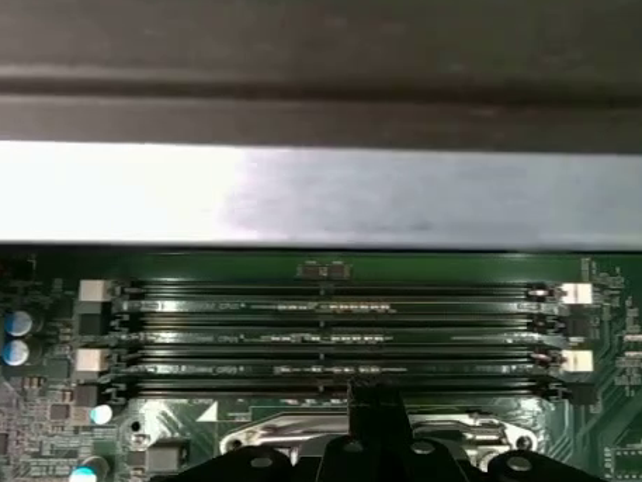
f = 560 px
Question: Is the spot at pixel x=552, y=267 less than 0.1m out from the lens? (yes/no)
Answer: no

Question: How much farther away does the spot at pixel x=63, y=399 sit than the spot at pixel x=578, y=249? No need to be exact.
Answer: Roughly 0.14m farther from the camera.

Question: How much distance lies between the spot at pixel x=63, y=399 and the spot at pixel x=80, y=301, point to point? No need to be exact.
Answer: About 0.04m.

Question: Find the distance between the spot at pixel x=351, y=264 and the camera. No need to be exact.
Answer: Roughly 0.19m from the viewpoint.

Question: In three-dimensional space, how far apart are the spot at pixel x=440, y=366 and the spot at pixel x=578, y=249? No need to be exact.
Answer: I'd say 0.15m.

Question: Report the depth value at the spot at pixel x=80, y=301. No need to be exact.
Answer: Close to 0.17m.

